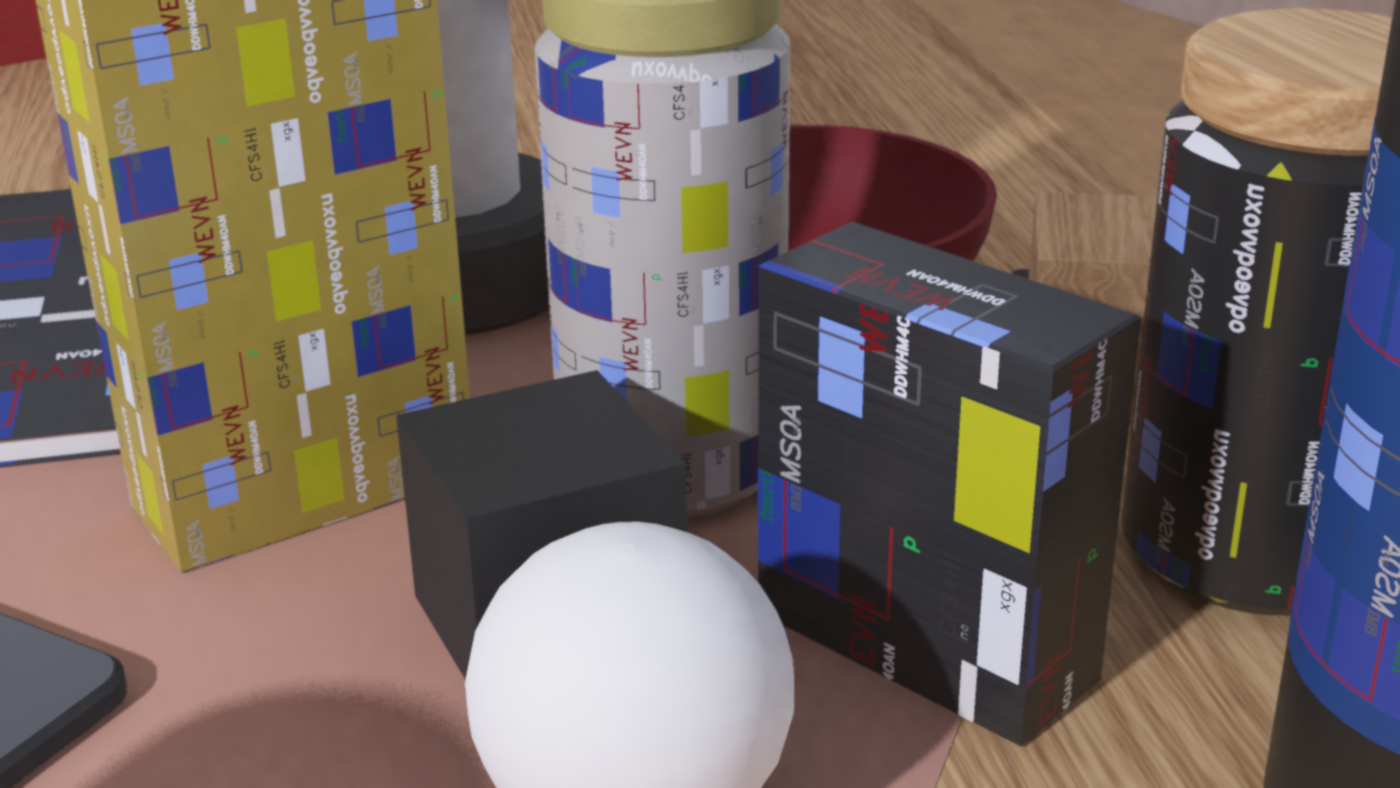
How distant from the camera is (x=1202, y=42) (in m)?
0.413

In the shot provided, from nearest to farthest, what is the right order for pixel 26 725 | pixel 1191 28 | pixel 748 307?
pixel 26 725
pixel 748 307
pixel 1191 28

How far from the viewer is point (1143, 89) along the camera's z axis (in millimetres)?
2776

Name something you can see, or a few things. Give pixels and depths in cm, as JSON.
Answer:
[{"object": "ball", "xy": [630, 667], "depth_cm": 33.9}, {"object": "box", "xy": [942, 471], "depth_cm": 39.0}]

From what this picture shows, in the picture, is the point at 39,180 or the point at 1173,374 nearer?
the point at 1173,374

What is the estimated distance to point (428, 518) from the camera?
1.405 ft

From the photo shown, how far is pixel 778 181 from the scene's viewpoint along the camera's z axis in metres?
0.459

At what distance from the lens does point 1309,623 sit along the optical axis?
356mm

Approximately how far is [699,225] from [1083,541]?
0.122 metres

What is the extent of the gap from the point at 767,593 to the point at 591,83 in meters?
0.130

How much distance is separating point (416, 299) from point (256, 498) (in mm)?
66

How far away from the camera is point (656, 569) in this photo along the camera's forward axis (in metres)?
0.351

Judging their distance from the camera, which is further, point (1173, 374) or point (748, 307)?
point (748, 307)

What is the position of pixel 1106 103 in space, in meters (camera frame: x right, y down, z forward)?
(0.607, -0.434, 2.721)

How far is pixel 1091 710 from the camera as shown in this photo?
0.417 m

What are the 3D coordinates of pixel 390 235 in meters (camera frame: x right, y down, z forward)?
(-0.079, -0.041, 0.466)

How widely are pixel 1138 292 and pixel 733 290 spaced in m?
0.128

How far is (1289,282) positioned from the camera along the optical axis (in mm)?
402
